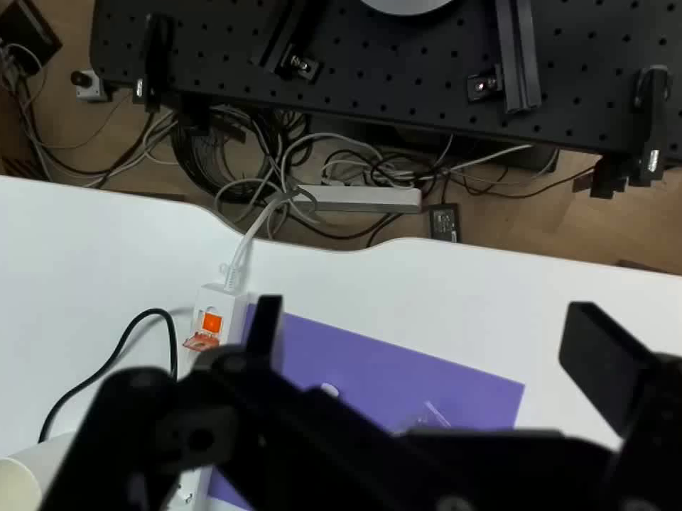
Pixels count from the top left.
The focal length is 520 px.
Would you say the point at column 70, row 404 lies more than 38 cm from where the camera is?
Yes.
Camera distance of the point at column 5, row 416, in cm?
71.9
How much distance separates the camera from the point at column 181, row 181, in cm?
166.6
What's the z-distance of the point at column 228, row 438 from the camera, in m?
0.115
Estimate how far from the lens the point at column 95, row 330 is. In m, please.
0.674
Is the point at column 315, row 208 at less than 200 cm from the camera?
Yes.
